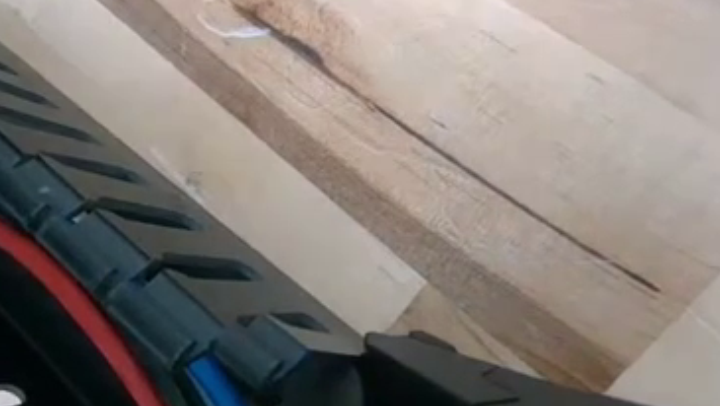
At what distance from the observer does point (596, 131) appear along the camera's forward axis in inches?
3.11

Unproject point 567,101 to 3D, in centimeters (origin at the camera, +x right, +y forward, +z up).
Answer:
(2.4, 8.0, 1.2)

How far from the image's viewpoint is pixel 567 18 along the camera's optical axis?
0.080 m

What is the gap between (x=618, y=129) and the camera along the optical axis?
78mm

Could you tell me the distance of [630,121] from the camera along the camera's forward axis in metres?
0.078

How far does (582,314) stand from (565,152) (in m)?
0.020

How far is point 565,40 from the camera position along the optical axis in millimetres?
80

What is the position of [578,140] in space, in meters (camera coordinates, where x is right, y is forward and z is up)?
(0.026, 0.080, 0.007)

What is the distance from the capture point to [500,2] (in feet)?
0.272

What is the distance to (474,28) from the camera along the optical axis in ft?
0.277

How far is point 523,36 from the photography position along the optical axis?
82 mm

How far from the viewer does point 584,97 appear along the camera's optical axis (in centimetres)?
7.9

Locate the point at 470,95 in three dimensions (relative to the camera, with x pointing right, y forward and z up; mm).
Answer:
(14, 85, 14)

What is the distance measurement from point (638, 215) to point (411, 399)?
0.034m
